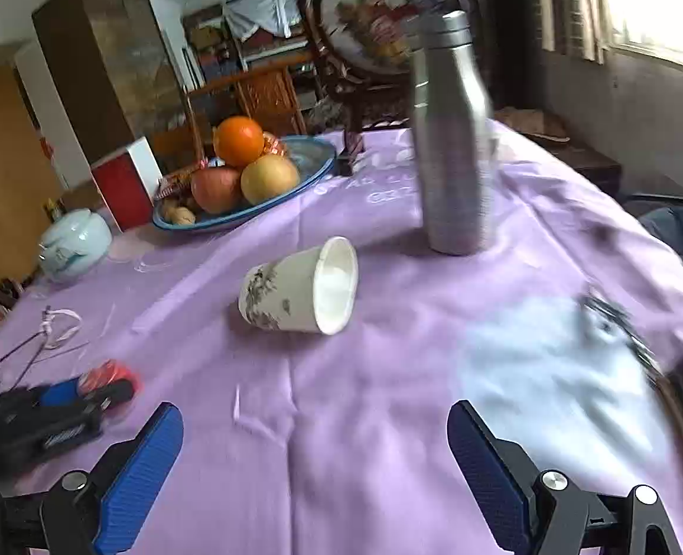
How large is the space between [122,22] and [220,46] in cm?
194.0

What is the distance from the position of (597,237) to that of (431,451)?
0.268m

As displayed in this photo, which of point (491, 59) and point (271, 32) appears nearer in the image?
point (491, 59)

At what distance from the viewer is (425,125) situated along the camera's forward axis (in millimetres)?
277

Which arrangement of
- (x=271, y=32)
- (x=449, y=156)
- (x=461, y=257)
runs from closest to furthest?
(x=449, y=156)
(x=461, y=257)
(x=271, y=32)

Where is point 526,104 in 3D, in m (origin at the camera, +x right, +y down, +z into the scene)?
(0.895, -0.843, 1.445)

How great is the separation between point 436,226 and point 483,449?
260 mm

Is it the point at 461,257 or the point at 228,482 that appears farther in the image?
the point at 461,257

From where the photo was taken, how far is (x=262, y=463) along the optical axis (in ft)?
0.654

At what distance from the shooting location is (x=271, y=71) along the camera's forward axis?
3.408 ft

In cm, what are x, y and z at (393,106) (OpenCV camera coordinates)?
(8.1, -26.2, 50.8)

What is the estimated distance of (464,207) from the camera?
0.992 ft

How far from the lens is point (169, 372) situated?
0.278 meters

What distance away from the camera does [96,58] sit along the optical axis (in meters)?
1.684

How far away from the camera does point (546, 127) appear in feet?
3.880

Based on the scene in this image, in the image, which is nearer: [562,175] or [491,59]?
[562,175]

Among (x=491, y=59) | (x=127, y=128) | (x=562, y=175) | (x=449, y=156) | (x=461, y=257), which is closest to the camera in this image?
(x=449, y=156)

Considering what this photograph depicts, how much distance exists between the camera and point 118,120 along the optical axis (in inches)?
75.05

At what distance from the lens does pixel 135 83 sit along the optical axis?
2112 mm

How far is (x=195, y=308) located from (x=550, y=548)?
350 millimetres

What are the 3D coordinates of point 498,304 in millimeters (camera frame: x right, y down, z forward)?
(123, 19, 266)

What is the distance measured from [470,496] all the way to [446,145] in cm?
25.0

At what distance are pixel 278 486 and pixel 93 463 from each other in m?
0.162
